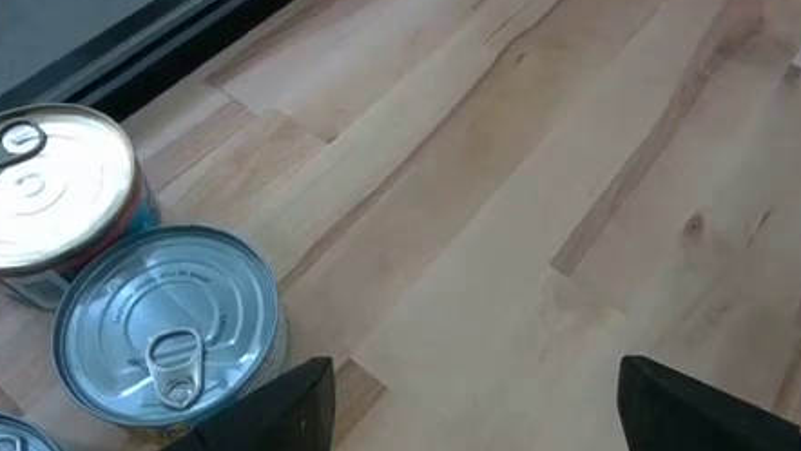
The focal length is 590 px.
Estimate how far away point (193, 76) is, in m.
0.333
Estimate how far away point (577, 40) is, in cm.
36.5
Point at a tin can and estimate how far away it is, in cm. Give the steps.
Position in the image: (169, 323)
Edge pixels: (67, 388), (268, 265)
Apparent size = sqrt((268 - 67)^2 + (388 - 265)^2) = 236 px
Actual size ≈ 8.5 cm
Distance = focal length * actual size / apparent size = 590 * 8.5 / 236 = 21.2 cm
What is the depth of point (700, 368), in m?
0.263
